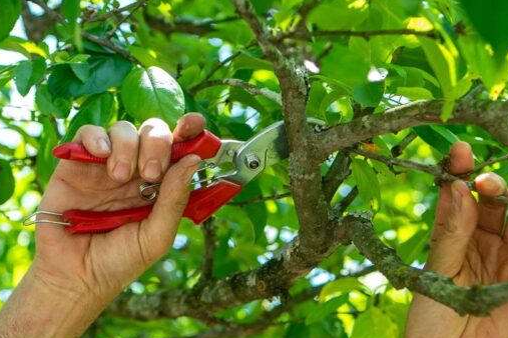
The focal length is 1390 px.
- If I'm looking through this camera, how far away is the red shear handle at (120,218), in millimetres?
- Its depth is about 1011 millimetres.
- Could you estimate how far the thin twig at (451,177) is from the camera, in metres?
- It's roughly 0.909 metres from the lens.
